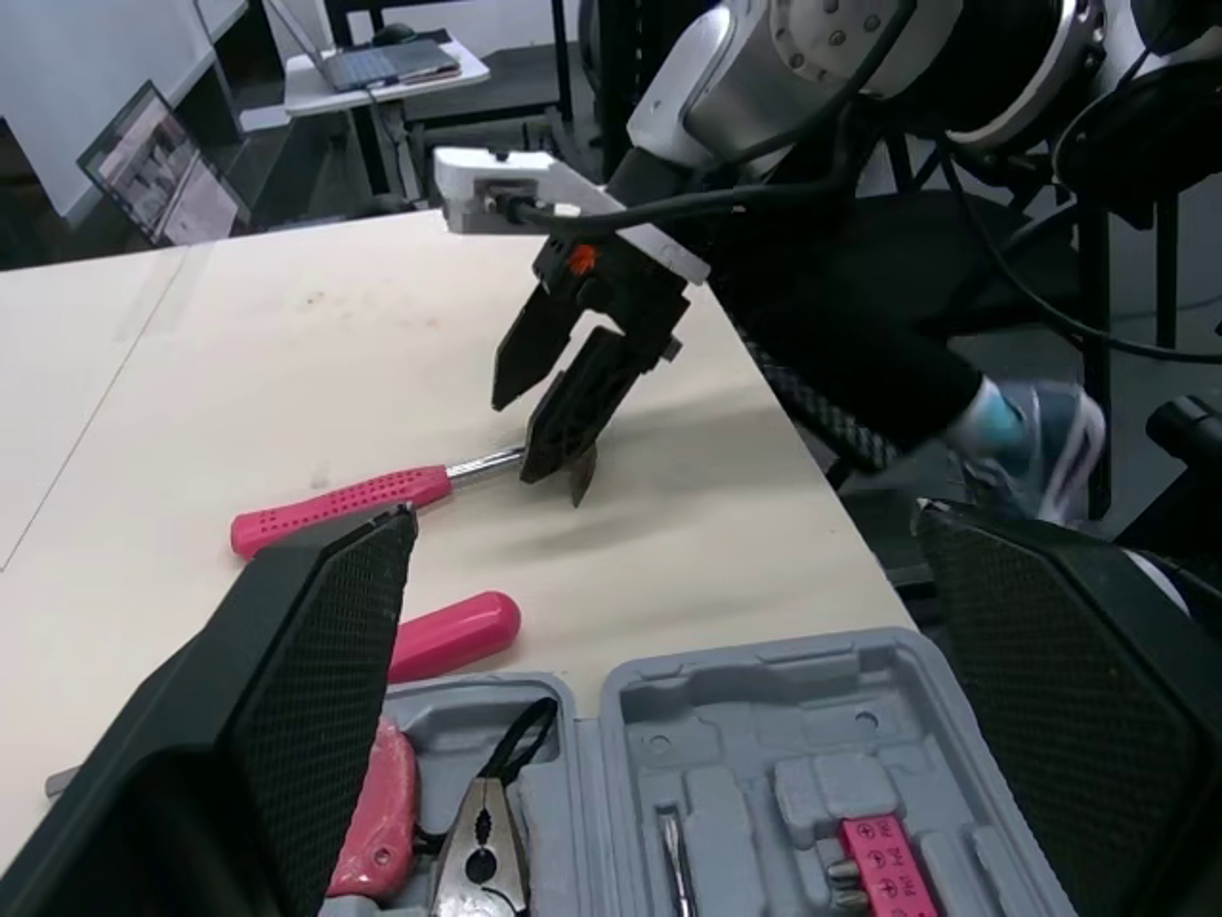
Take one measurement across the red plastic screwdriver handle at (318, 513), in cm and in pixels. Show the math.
True size ≈ 10.0 cm
Edge pixels: (232, 540), (447, 475)
Size in pixels = √((447 − 232)² + (540 − 475)²) = 225 px
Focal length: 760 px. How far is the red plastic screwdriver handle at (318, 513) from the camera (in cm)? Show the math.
Distance from the camera = focal length × true size ÷ size in pixels = 760 × 10.0 ÷ 225 = 33.8 cm
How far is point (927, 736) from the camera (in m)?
0.241
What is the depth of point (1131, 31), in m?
0.265
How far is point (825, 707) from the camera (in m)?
0.250
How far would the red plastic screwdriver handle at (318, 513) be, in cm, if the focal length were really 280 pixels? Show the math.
Distance from the camera = focal length × true size ÷ size in pixels = 280 × 10.0 ÷ 225 = 12.4 cm
